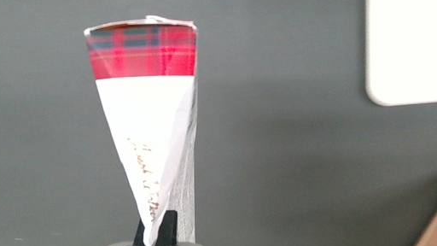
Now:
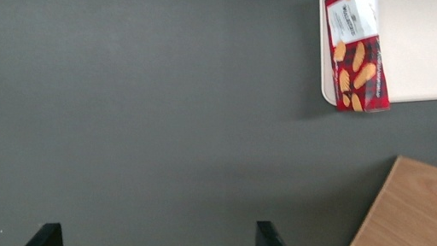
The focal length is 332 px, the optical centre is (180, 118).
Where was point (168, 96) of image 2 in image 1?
hidden
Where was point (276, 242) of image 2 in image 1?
on the gripper
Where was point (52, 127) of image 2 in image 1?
[60, 134]
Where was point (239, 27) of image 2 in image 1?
[263, 13]
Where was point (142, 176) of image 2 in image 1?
hidden
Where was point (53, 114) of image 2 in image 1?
[60, 120]
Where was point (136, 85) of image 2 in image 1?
hidden
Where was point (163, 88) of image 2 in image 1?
hidden
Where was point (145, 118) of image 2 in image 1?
hidden
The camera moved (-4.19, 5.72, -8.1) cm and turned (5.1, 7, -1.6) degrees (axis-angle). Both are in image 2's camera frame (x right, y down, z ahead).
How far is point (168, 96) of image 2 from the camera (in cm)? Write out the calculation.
Same point in image 1: hidden, so can't triangulate
Depth ~ 64.7 cm
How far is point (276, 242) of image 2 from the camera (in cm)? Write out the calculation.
Same point in image 1: it moves with the camera, so can't triangulate
Depth ~ 12.4 cm
